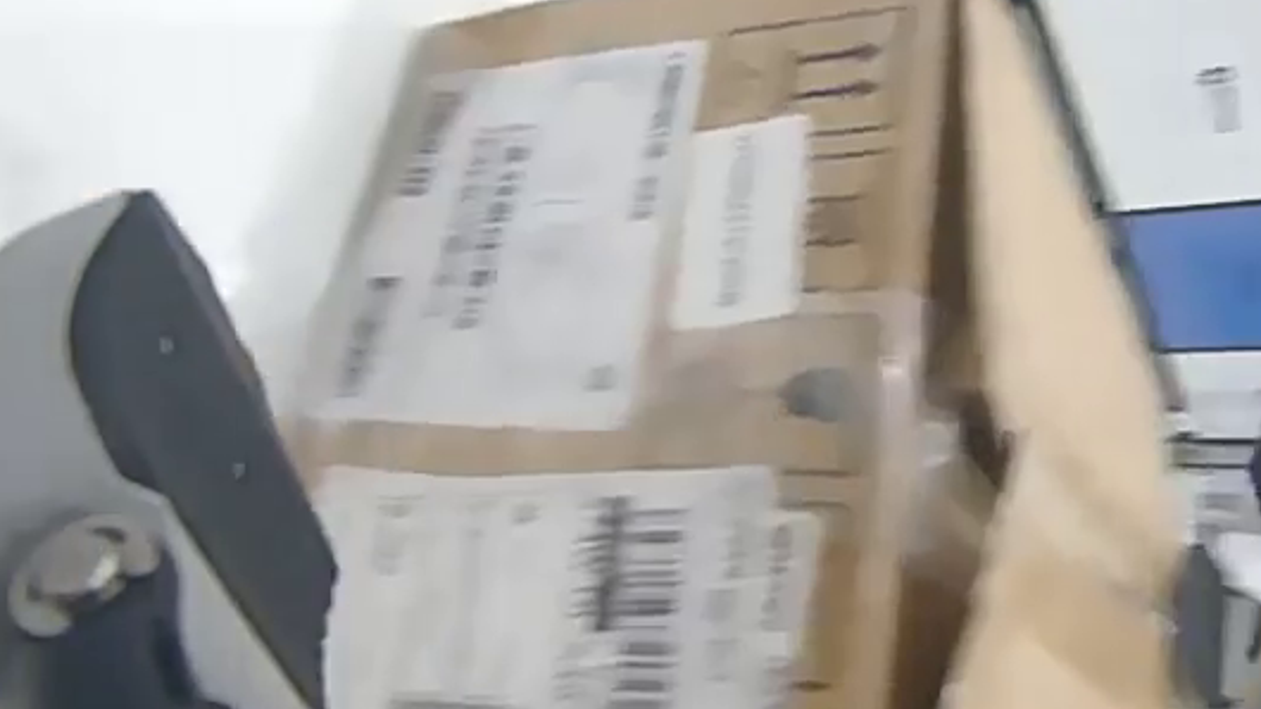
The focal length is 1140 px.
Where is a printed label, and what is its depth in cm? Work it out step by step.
Position in the image: (745, 177)
Edge pixels: (734, 321), (749, 124)
Size in pixels = √((749 - 734)² + (321 - 124)²) = 198 px
Actual size ≈ 4.7 cm
Depth = focal length × actual size / size in pixels = 1140 × 4.7 / 198 = 27.1 cm
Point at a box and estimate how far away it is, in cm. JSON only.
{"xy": [724, 422], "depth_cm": 23.9}
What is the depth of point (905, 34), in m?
0.255
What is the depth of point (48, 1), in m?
0.235
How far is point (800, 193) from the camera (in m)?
0.251
